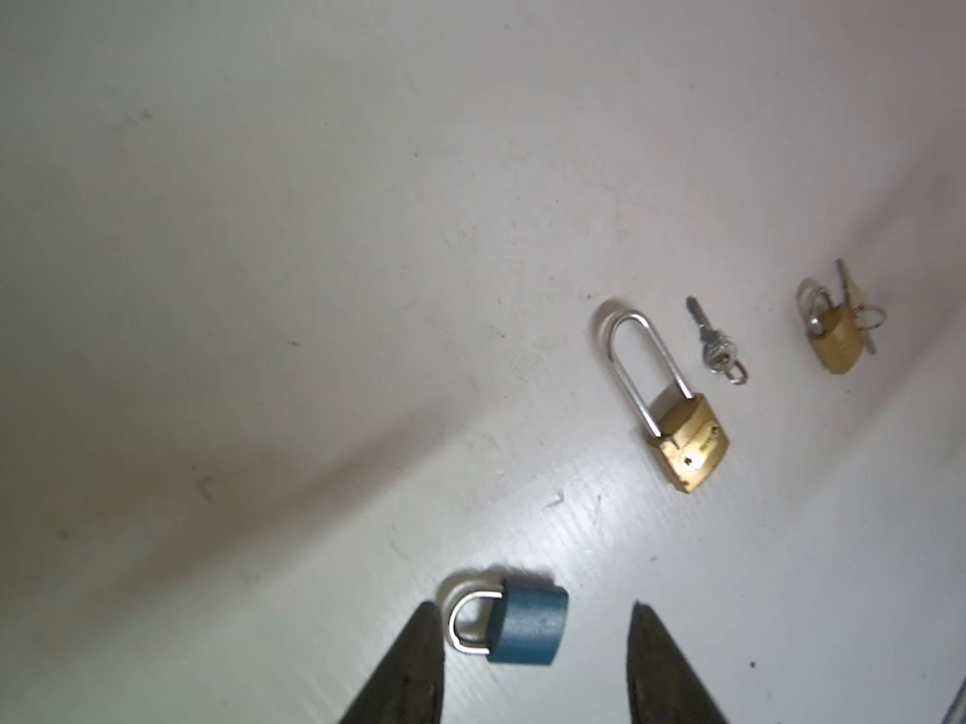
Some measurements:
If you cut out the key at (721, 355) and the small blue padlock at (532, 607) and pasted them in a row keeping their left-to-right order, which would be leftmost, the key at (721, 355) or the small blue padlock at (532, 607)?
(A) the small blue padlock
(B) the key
(A)

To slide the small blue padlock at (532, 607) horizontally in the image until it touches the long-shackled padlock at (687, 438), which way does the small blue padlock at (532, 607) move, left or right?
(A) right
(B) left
(A)

